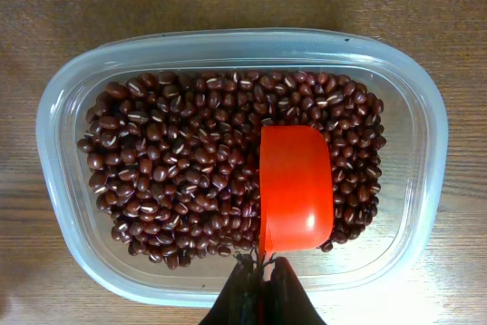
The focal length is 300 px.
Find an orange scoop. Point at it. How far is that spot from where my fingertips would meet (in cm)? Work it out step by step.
Where the fingertips would meet: at (267, 270), depth ≈ 9.5 cm
Orange scoop: at (294, 160), depth ≈ 11.9 cm
Forward = object depth − fingertip depth = 11.9 − 9.5 = 2.4 cm
Right of the fingertips ≈ 1.1 cm
Down from the fingertips ≈ -3.6 cm
Straight-line distance = √(forward² + right² + down²) = √(2.4² + 1.1² + (-3.6)²) = 4.5 cm
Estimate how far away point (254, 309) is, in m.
0.070
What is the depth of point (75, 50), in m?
0.173
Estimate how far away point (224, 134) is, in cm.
13.3
